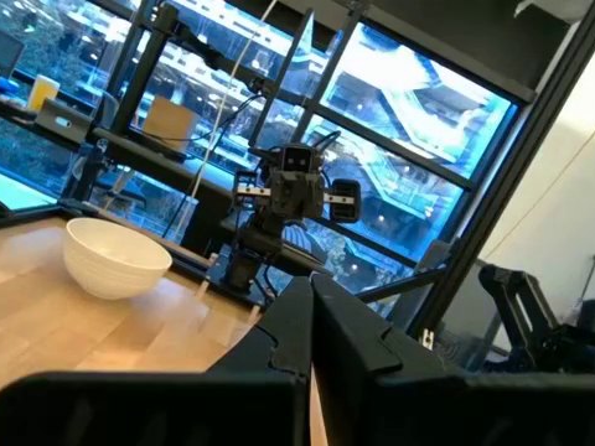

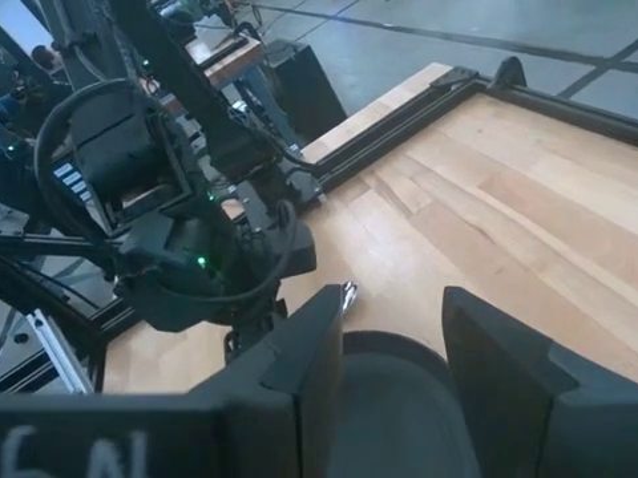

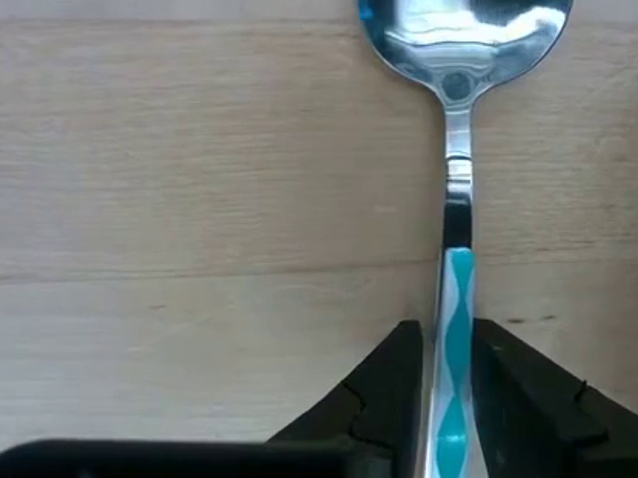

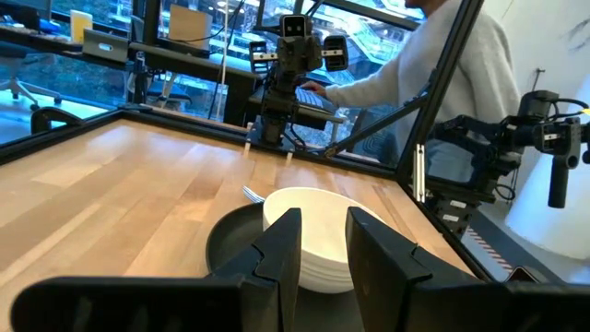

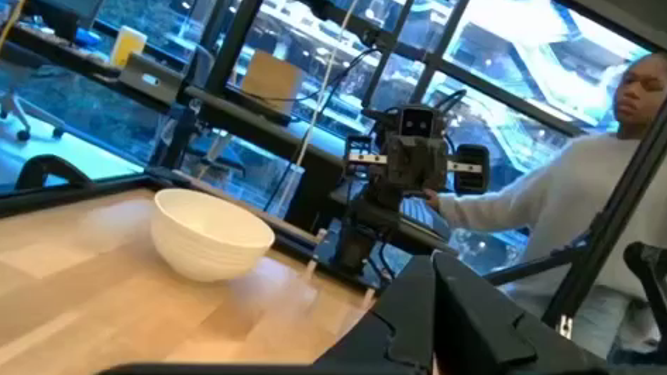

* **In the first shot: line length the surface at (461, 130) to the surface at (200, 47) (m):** 2.58
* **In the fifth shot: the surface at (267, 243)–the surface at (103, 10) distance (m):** 3.36
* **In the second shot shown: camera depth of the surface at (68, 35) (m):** 0.36
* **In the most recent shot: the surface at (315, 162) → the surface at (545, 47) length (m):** 2.51
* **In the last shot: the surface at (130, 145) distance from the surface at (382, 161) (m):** 3.03
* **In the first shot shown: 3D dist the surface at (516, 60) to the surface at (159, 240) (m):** 3.08
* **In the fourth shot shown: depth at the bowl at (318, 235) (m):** 0.37
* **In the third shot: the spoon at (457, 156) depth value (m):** 0.09
